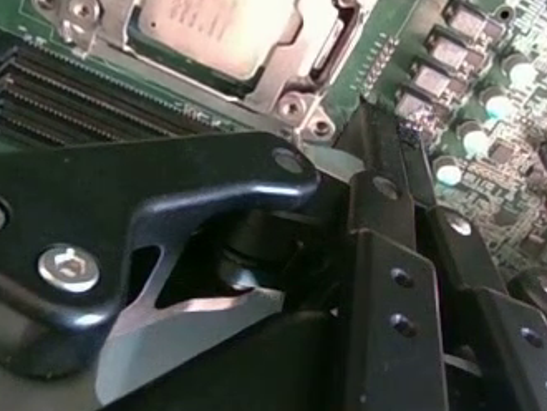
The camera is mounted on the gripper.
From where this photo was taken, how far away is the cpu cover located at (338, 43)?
19.9 cm
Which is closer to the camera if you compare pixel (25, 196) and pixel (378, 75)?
Pixel (25, 196)
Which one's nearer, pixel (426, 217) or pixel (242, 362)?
Pixel (242, 362)
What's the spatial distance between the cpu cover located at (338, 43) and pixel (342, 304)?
12.9 cm
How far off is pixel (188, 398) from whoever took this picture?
7.0 cm
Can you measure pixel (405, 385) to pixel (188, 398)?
2.4 cm
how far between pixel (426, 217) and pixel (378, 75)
9.5 cm
